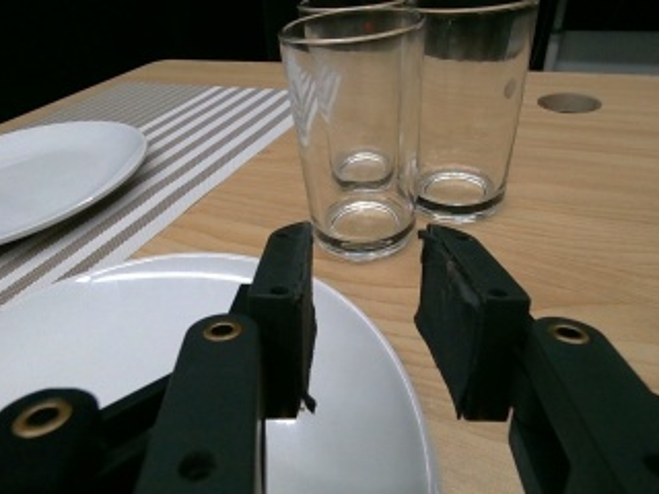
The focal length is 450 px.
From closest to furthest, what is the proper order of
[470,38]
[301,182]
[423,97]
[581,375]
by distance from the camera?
[581,375]
[470,38]
[423,97]
[301,182]

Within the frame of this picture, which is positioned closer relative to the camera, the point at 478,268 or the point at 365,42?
the point at 478,268

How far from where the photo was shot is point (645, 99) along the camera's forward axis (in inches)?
14.51

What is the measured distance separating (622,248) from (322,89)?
16.9 cm

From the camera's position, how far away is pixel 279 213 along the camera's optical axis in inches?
11.09

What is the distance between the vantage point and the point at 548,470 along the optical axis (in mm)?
67

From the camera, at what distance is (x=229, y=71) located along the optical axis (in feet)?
1.863

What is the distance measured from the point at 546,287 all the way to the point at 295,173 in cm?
18.5

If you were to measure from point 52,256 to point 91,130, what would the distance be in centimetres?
17.1

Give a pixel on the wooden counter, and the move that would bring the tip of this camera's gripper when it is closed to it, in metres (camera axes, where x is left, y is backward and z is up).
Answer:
(637, 206), offset (-0.164, -0.137, 0.031)

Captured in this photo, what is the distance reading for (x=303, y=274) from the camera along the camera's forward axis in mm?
86

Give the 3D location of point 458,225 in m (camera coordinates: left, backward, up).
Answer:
(-0.072, -0.250, 0.012)

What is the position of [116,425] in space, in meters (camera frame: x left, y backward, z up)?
(0.031, -0.065, -0.026)

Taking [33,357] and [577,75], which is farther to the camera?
[577,75]

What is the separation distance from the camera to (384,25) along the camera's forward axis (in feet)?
0.691

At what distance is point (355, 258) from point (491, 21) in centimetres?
12.4

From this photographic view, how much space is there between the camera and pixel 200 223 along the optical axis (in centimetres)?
28.0

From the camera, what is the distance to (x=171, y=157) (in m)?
0.365
